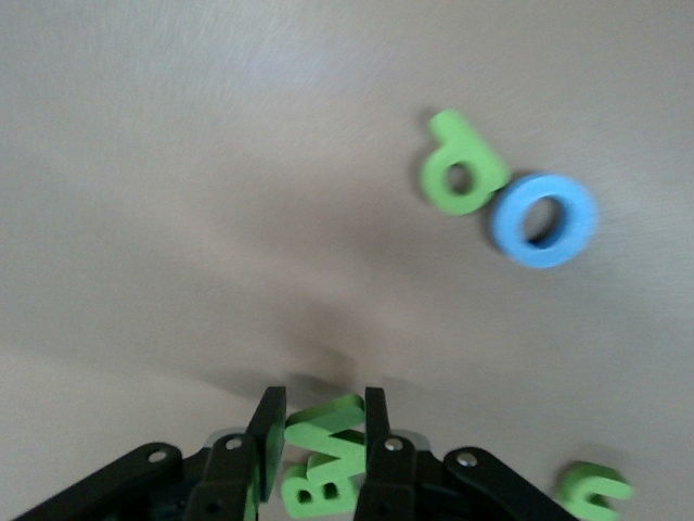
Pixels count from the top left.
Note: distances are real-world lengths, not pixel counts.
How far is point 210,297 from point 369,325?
I get 6.1 cm.

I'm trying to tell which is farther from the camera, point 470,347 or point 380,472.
Point 470,347, by depth.

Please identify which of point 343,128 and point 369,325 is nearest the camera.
That's point 343,128.

